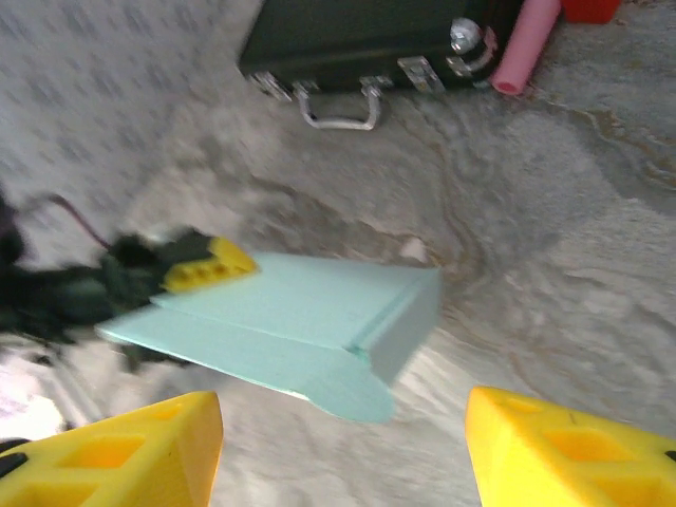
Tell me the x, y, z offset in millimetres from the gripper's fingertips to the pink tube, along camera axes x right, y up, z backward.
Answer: [141, 202, -201]
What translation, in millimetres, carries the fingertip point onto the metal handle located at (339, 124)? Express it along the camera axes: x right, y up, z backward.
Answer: [-1, 165, -318]
